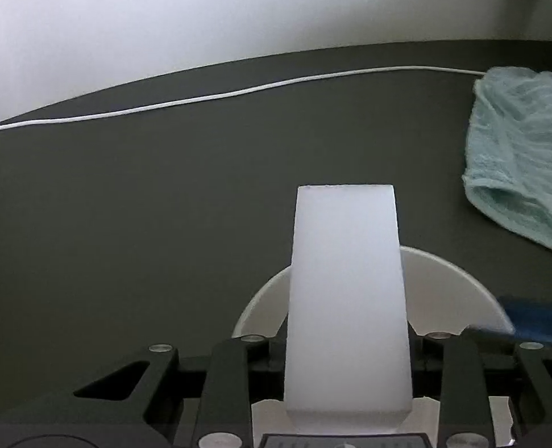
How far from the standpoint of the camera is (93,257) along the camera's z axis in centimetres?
25.4

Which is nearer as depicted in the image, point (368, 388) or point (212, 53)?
point (368, 388)

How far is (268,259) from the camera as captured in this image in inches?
9.78

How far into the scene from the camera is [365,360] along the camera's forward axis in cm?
9.1

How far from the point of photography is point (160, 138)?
33.3 centimetres

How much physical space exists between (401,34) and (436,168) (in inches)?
9.29

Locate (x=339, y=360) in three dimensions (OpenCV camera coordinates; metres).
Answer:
(0.014, 0.031, 0.092)

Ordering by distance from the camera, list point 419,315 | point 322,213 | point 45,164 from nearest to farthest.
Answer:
point 322,213 < point 419,315 < point 45,164

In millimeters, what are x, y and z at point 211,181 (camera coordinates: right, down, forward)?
(-45, -29, 295)

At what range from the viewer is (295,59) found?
1.377ft

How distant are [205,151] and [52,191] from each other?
127 millimetres

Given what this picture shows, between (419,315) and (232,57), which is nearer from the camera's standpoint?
(419,315)

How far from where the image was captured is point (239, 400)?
7.7cm

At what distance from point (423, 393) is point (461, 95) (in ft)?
1.152

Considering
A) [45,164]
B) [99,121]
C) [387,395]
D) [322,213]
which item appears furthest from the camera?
[99,121]

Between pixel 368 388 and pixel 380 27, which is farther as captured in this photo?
pixel 380 27

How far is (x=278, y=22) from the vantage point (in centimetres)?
40.7

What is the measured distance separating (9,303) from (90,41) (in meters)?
0.265

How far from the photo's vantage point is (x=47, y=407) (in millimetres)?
68

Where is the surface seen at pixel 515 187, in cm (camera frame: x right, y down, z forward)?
(16.2, -2.5, 25.6)

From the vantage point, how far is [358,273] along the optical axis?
0.104m

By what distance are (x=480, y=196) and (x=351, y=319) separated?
0.695 ft

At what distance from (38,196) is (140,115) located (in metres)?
0.118
